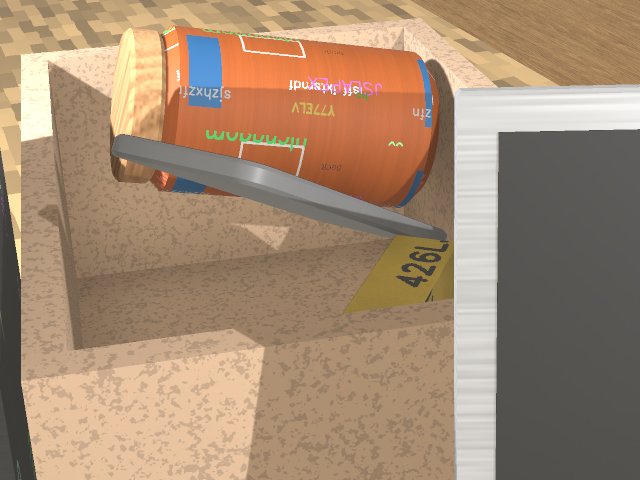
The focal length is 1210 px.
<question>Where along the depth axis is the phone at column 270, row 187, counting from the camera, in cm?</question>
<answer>40.2 centimeters from the camera.</answer>
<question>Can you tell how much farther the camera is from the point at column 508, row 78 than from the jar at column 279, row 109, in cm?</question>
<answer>The point at column 508, row 78 sits 39.1 centimeters further back.</answer>
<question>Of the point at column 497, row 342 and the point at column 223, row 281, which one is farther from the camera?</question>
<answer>Farther: the point at column 223, row 281</answer>
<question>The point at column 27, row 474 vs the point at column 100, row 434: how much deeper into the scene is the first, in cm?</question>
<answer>Roughly 5.6 centimeters farther from the camera.</answer>
